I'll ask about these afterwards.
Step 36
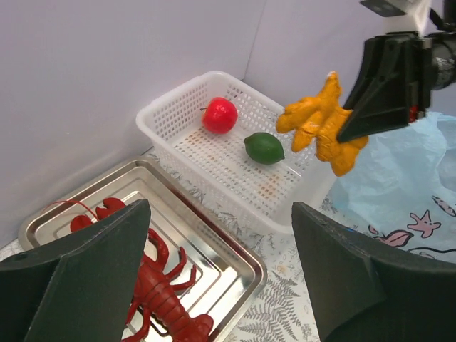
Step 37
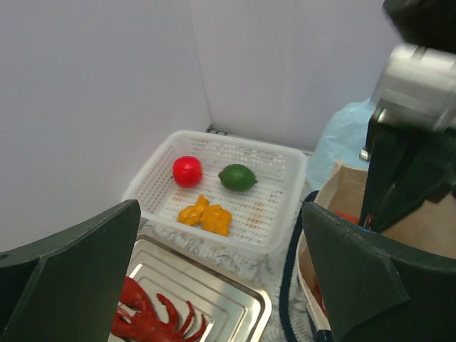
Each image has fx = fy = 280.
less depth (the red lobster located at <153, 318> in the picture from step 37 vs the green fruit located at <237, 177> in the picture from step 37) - The red lobster.
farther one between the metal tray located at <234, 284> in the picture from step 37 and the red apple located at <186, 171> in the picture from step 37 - The red apple.
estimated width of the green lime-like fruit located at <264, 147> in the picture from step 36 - 7.6 cm.
